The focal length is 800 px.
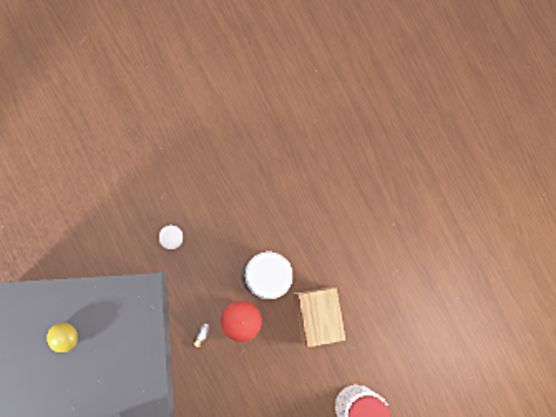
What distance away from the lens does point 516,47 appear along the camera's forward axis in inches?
56.16

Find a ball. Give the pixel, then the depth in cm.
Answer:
(62, 338), 103.4 cm

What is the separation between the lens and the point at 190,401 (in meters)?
1.317

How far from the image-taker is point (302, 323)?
4.230 ft

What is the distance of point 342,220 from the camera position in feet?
4.493

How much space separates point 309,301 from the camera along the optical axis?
50.57 inches

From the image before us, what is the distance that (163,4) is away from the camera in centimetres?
136.6

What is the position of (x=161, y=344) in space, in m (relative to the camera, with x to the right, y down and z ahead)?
(-0.160, 0.187, 1.085)

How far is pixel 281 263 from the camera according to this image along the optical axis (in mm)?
1242

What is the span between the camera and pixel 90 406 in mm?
1069
